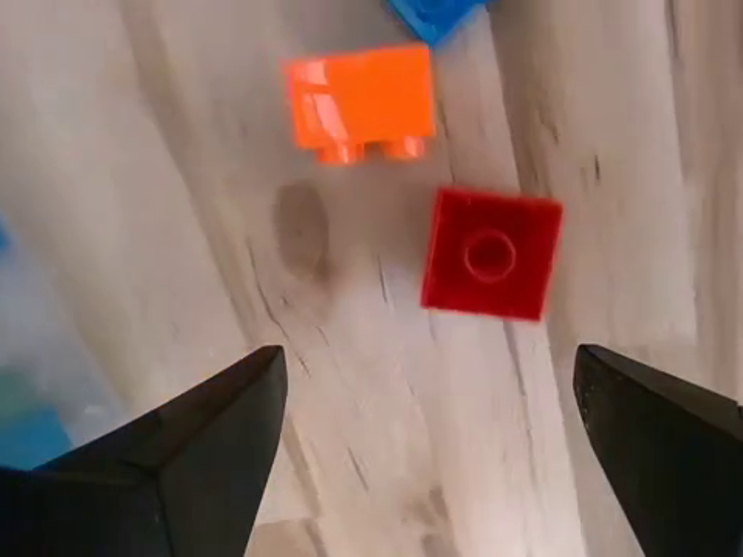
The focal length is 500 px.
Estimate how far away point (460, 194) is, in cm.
12.7
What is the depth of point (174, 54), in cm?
14.2
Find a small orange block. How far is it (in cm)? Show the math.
Location: (359, 92)
Edges: (292, 117), (430, 99)
Size in pixels = sqrt((430 - 292)**2 + (117 - 99)**2) = 139 px
Real size ~ 3.1 cm
Depth = focal length * real size / size in pixels = 500 * 3.1 / 139 = 11.2 cm
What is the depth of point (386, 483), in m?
0.175
